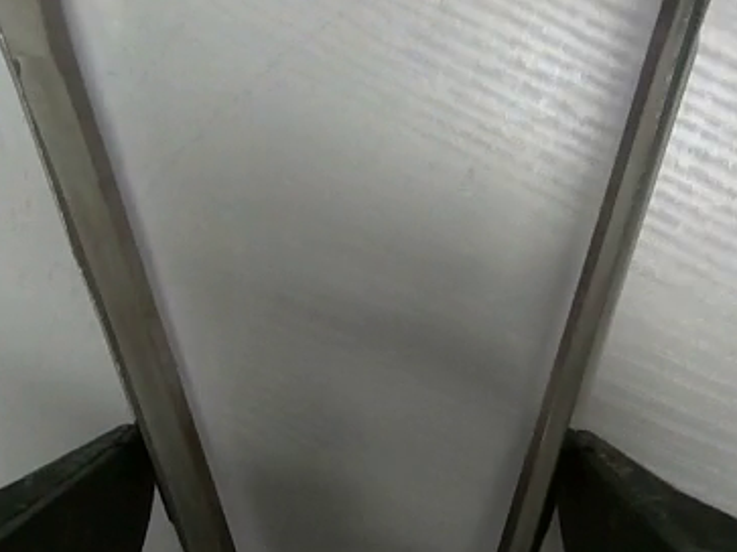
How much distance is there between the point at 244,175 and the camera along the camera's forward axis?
0.151 meters

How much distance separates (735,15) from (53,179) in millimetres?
126

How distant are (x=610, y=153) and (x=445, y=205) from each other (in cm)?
3.0

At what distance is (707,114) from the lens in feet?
0.450

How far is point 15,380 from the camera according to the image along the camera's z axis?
16.3cm

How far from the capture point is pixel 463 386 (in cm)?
14.8

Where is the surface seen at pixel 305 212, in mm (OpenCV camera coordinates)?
(-12, -12, 150)

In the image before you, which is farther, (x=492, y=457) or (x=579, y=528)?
(x=492, y=457)

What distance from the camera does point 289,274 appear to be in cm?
15.2

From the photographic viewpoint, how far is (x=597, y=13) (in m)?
0.139

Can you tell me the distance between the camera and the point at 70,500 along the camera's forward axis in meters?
0.110

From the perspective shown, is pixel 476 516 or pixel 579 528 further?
pixel 476 516

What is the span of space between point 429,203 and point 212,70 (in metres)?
0.047

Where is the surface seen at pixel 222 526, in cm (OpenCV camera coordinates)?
(-3.0, 5.1, 15.8)

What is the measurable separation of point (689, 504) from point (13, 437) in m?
0.132

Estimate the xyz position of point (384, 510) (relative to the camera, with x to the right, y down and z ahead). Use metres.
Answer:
(0.003, 0.046, 0.153)

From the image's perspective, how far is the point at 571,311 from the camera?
144 mm

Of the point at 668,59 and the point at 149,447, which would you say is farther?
the point at 149,447

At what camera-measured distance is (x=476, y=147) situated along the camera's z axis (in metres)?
0.144

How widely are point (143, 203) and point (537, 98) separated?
7.5cm
